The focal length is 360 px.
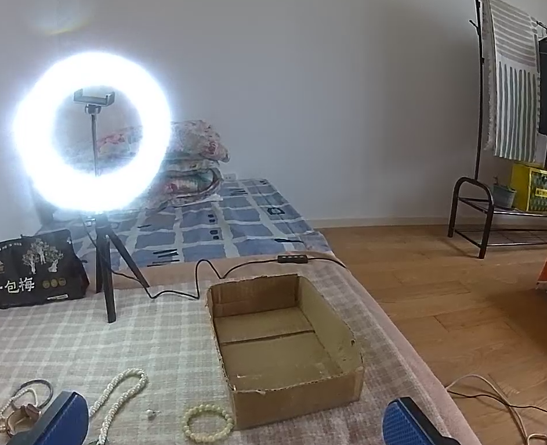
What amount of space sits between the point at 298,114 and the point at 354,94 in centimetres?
34.6

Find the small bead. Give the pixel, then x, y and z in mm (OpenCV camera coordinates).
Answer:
[151,413], at (-151, 235, 380)

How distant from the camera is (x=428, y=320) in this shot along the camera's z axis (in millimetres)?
1174

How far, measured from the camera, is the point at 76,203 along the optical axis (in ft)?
1.886

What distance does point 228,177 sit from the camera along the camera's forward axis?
1893mm

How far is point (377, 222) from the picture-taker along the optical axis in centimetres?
215.4

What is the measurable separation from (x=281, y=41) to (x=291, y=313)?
159.7 cm

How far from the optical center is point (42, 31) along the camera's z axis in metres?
1.236

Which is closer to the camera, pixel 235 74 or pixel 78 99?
pixel 78 99

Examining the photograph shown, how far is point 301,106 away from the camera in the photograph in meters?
1.861

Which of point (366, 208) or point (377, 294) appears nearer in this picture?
point (377, 294)

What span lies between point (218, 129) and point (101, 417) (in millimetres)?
1622

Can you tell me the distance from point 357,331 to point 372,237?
147.9 centimetres

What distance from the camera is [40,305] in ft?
2.060

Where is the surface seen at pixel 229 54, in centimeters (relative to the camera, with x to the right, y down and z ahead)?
(-19.8, -88.1, 170.5)

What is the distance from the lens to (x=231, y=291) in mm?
592

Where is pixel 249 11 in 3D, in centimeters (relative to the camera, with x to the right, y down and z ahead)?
(-9.1, -112.2, 164.7)

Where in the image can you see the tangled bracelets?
[15,409]

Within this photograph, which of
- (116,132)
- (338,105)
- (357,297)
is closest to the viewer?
(357,297)
